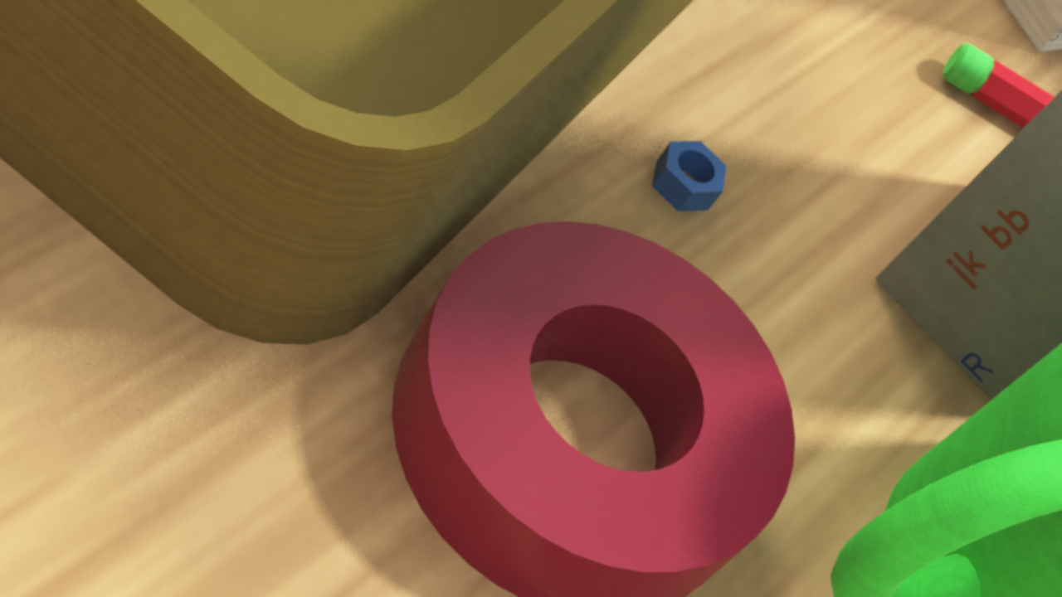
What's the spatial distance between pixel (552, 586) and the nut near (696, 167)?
I get 107 mm.

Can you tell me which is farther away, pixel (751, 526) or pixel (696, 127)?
My answer is pixel (696, 127).

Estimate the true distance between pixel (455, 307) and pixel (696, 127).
Somewhere around 97 mm.

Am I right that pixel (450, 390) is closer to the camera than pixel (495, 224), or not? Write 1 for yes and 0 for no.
1

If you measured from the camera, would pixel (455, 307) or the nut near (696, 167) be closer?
It's pixel (455, 307).

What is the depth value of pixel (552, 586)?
Estimated at 248 mm.

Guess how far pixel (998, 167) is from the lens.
The depth is 294 mm.

